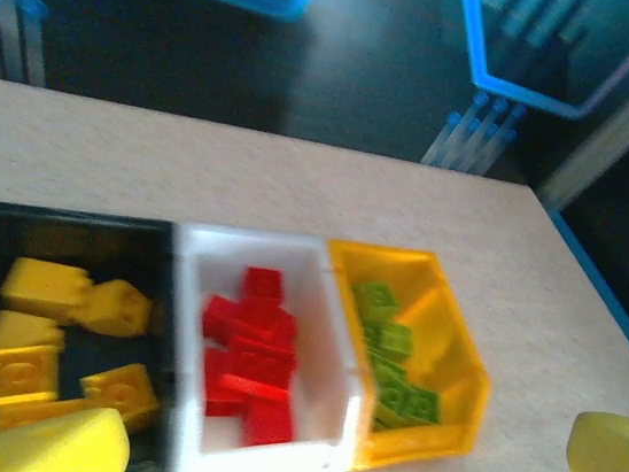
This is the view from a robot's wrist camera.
the yellow legos at (x=41, y=288) side-to-side offset relative to the gripper (inches; count right as positive) = -8.2
remaining stroke from fingertips to the red legos at (x=249, y=363) (inches) = 7.1
the yellow legos at (x=41, y=288) distance from lens (inches) = 11.9
the red legos at (x=249, y=363) horizontal side vs hand = left
